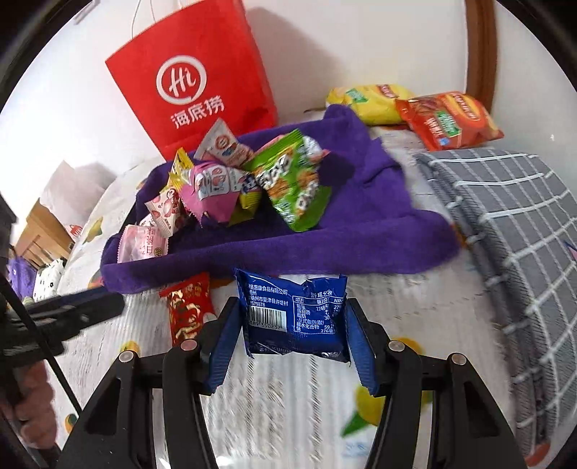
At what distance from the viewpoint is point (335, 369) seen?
13.1 cm

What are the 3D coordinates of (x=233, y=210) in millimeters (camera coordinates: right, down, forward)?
(-54, -33, 198)

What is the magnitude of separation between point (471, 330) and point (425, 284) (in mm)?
56

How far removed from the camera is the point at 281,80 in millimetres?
347

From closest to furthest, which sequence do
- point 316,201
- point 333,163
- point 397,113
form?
1. point 316,201
2. point 333,163
3. point 397,113

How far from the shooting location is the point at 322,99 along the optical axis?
0.382 meters

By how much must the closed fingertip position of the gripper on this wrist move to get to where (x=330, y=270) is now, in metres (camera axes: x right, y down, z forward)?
(0.029, -0.017, 0.041)

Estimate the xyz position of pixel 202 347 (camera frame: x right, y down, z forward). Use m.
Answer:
(-0.033, 0.037, 0.071)

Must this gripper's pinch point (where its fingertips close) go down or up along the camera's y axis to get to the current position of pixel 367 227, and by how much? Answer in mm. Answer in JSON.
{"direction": "up", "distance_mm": 49}

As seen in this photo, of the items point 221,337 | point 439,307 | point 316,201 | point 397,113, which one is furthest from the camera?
point 397,113

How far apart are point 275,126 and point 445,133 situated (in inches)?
10.63

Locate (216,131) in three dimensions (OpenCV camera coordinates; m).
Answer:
(-0.064, -0.098, 0.163)

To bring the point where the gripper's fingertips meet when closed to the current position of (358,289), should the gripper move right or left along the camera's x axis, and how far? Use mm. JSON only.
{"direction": "right", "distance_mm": 49}

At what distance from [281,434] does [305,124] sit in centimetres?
34.0

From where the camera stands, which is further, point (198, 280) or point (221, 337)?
point (198, 280)

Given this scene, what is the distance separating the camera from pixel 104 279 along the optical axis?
20.1 cm

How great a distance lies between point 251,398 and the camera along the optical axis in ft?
0.420

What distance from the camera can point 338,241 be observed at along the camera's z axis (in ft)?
0.501

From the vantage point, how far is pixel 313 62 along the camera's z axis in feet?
1.037

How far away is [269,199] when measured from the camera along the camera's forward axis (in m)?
0.235

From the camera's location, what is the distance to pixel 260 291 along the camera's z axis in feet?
0.337

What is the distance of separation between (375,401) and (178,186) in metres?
0.250

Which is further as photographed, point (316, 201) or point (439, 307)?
point (316, 201)

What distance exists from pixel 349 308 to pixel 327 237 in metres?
0.065

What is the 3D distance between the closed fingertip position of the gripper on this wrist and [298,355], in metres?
0.042

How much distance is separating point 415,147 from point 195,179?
285 mm

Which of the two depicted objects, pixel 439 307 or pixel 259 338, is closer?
pixel 259 338
